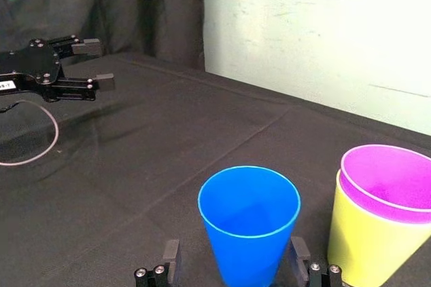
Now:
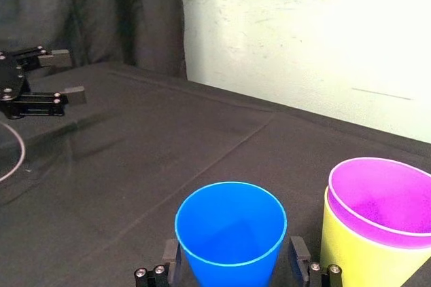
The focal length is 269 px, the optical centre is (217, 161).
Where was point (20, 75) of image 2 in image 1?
[56, 62]
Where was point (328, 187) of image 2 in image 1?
[340, 170]
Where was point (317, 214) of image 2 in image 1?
[328, 200]
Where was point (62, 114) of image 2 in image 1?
[94, 99]
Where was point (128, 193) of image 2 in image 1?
[150, 175]
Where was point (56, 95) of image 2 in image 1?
[89, 81]
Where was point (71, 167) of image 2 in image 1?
[97, 149]
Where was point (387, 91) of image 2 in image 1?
[405, 87]
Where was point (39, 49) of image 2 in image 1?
[73, 38]
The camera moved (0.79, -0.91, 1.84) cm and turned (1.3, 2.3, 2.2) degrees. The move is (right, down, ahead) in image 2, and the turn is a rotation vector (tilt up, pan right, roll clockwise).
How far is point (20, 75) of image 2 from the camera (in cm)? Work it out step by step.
Match in image 1: (56, 62)
Lens distortion: small
Corrected for the turn = (56, 62) rotated by (-1.3, -2.3, -2.2) degrees = (39, 73)
Shift in x = 39 - 20 = 19 px
Pixels from centre = 39 - 217 = -178 px
Depth = (focal length * move right - pixels from centre * move ahead) / shift = (269 * 0.79 - (-178) * 1.84) / 19 = (212.51 - (-327.52)) / 19 = 540.03 / 19 = 28.4 cm
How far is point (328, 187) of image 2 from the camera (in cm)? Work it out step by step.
Match in image 1: (340, 170)
Lens distortion: small
Corrected for the turn = (340, 170) rotated by (-1.3, -2.3, -2.2) degrees = (328, 171)
Shift in y = 171 - 187 = -16 px
Pixels from centre = 171 - 161 = 10 px
Depth = (focal length * move down - pixels from centre * move ahead) / shift = (269 * (-0.91) - 10 * 1.84) / (-16) = (-244.79 - 18.4) / (-16) = -263.19 / (-16) = 16.4 cm
